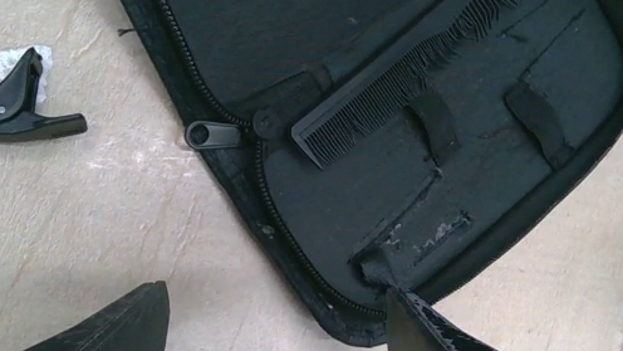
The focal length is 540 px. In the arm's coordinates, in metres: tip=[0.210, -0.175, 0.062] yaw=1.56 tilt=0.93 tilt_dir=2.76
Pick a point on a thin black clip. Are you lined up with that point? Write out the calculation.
Thin black clip: at (0, 120)
Going straight down, the gripper lands at: (217, 276)
Gap right in the picture ≈ -0.069 m
Gap up in the picture ≈ 0.049 m
Picture right, in the arm's axes = (cos(yaw), sin(yaw)) = (cos(1.56), sin(1.56)) = (0.011, 1.000)
Picture up, in the arm's axes = (-sin(yaw), cos(yaw)) = (-1.000, 0.011)
Move = gap right × picture right + gap up × picture up = -0.069 × (0.011, 1.000) + 0.049 × (-1.000, 0.011) = (-0.050, -0.068) m
Goal = tip + move = (0.210, -0.175) + (-0.050, -0.068) = (0.160, -0.243) m
Distance to move = √((-0.050)² + (-0.068)²) = 0.084 m
Lined up (within 0.02 m)? 0.084 ≥ 0.02, so no
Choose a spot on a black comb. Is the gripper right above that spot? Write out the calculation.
Black comb: at (390, 82)
Going straight down, the gripper lands at: (217, 276)
Gap right in the picture ≈ 0.064 m
Gap up in the picture ≈ 0.075 m
Picture right, in the arm's axes = (cos(yaw), sin(yaw)) = (cos(1.56), sin(1.56)) = (0.011, 1.000)
Picture up, in the arm's axes = (-sin(yaw), cos(yaw)) = (-1.000, 0.011)
Move = gap right × picture right + gap up × picture up = 0.064 × (0.011, 1.000) + 0.075 × (-1.000, 0.011) = (-0.074, 0.065) m
Goal = tip + move = (0.210, -0.175) + (-0.074, 0.065) = (0.136, -0.110) m
Distance to move = √((-0.074)² + 0.065²) = 0.098 m
Lined up (within 0.02 m)? 0.098 ≥ 0.02, so no
